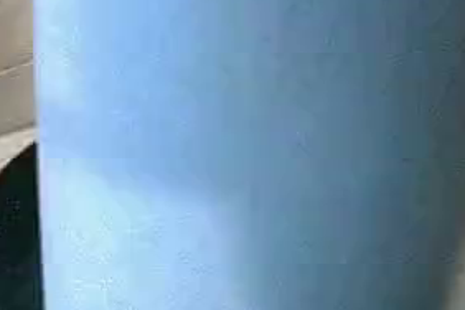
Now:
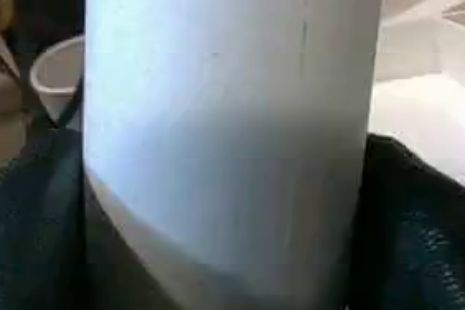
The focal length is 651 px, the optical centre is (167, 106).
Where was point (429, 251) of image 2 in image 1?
on the gripper
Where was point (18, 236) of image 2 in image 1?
on the gripper
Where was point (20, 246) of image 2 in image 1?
on the gripper
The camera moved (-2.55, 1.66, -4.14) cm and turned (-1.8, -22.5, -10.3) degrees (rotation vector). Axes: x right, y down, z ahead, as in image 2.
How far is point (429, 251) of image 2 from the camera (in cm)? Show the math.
Same point in image 1: it moves with the camera, so can't triangulate
Depth ≈ 7.3 cm
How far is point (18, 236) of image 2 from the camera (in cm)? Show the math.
Same point in image 1: it moves with the camera, so can't triangulate
Depth ≈ 7.4 cm
